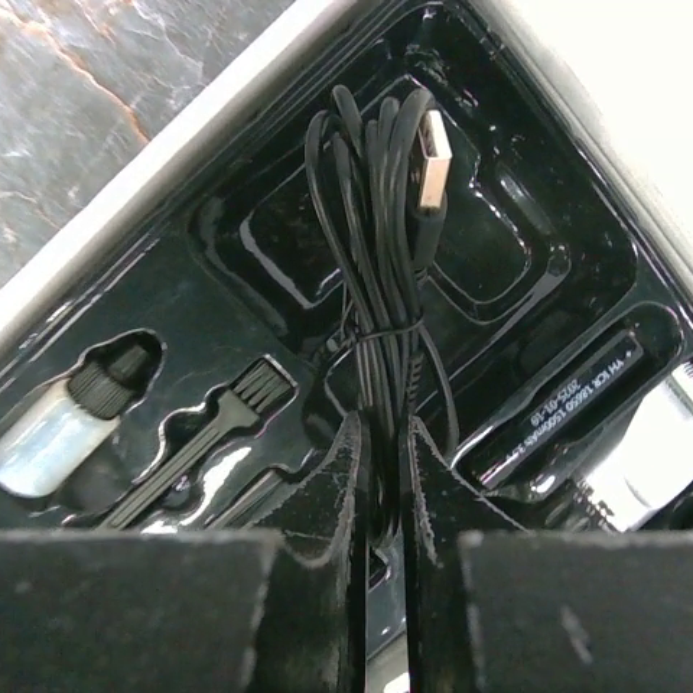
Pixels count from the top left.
Ignore everything else; how wide is the small white bottle at (42, 448)? Use centimeters.
Answer: 2.0 cm
What is the true length of the small white bottle at (42, 448), not its size in pixels?
A: 5.6 cm B: 3.2 cm
Answer: A
